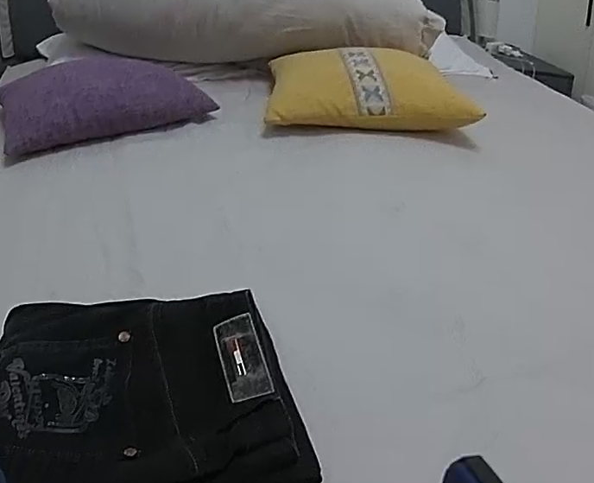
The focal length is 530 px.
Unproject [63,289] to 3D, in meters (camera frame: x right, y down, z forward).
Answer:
(-0.274, 0.054, 0.582)

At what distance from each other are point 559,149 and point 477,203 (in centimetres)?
45.5

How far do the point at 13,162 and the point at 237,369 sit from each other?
727mm

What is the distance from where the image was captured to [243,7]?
1.339 meters

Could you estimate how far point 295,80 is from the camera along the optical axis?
111.8 cm

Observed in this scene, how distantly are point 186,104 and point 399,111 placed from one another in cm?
44.6

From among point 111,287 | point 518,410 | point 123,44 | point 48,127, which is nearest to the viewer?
point 518,410

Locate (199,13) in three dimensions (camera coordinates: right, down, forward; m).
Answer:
(-0.247, -0.625, 1.336)

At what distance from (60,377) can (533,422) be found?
17.22 inches

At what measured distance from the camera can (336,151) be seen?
980 millimetres

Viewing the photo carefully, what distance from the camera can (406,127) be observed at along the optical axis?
1083 millimetres

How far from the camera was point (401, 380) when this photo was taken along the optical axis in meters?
0.486

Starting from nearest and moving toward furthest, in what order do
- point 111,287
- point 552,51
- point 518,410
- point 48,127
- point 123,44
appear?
1. point 518,410
2. point 111,287
3. point 48,127
4. point 123,44
5. point 552,51

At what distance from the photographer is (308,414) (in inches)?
17.54

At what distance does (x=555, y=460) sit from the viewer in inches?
15.93

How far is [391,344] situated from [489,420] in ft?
0.426

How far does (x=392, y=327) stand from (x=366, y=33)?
3.595 ft

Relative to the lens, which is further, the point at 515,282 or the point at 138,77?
the point at 138,77

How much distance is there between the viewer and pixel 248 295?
54.4cm

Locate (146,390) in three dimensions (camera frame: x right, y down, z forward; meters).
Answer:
(-0.129, 0.128, 0.433)

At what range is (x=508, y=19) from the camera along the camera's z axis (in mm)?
2472

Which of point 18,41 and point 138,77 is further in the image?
point 18,41

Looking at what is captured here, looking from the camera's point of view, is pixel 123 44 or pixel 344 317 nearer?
pixel 344 317
